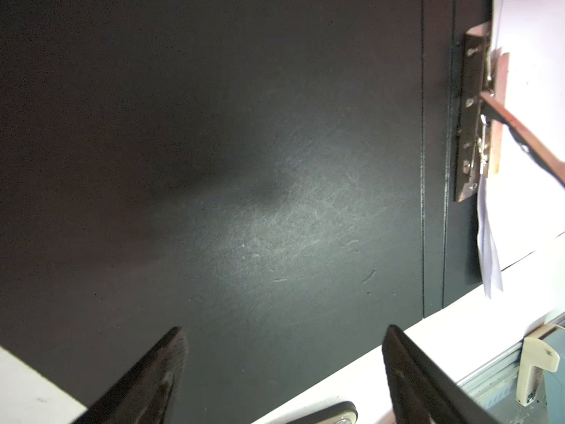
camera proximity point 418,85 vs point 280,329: point 418,85
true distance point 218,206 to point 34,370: 4.6 inches
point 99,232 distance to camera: 4.0 inches
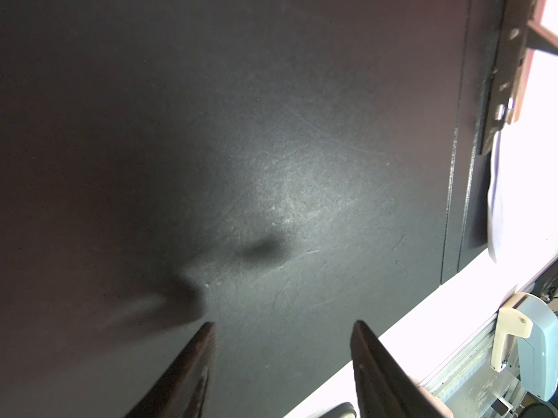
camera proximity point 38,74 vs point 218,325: point 38,74
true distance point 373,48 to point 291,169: 2.1 inches
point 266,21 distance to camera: 2.8 inches
